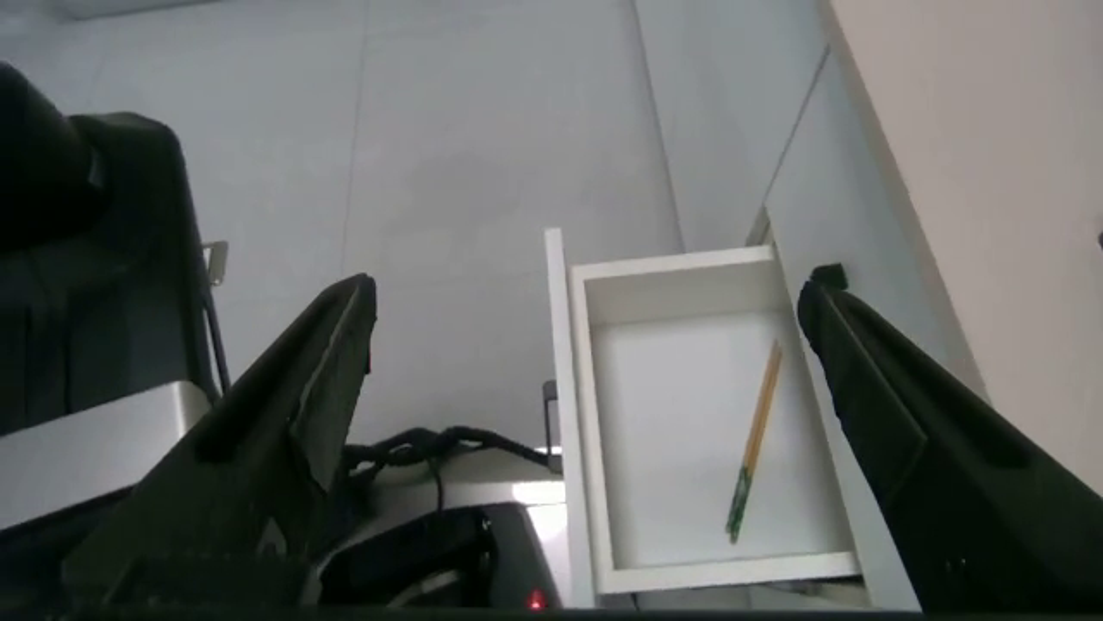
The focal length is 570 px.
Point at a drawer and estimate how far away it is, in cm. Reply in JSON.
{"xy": [667, 321], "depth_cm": 71.1}
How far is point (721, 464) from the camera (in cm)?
63.8
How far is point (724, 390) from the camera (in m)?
0.671
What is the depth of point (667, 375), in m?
0.689
